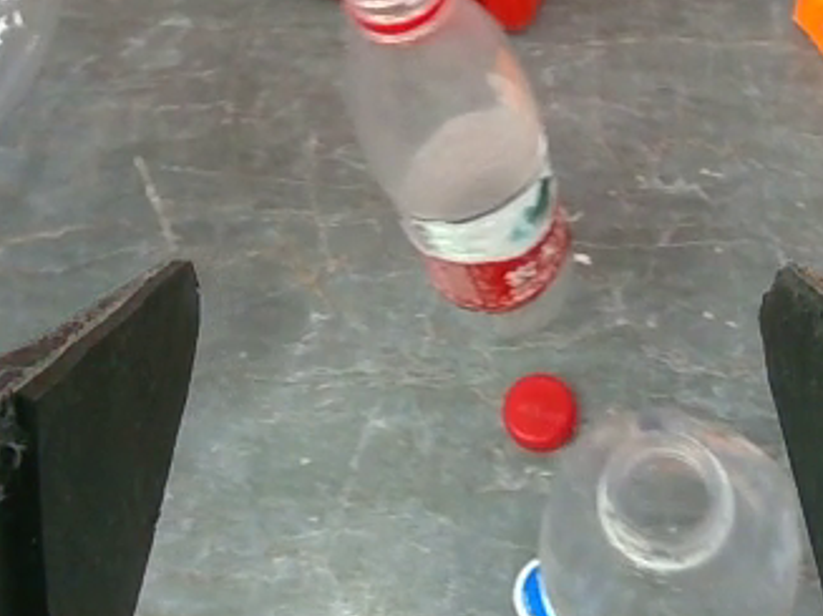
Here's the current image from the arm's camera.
Q1. Hit the red cap at (x=537, y=411) from its right side, as seen in the image: would it move toward the picture's middle?
A1. yes

Q2. If a gripper can open just wide enough to grasp the nearly plain bottle at (x=441, y=101), can it open wide enough to grasp the red cap at (x=537, y=411)?
A2. yes

Q3. Of the two sideways gaps around the red cap at (x=537, y=411), is the gap to the left border the smaller one?
A3. no

Q4. If the image is revealed gradually from the bottom up, which of the red cap at (x=537, y=411) or the nearly plain bottle at (x=441, y=101) appears first?
A4. the red cap

Q5. If the nearly plain bottle at (x=441, y=101) were laid flat and centered on top of the red cap at (x=537, y=411), would it overhang the edges?
A5. yes

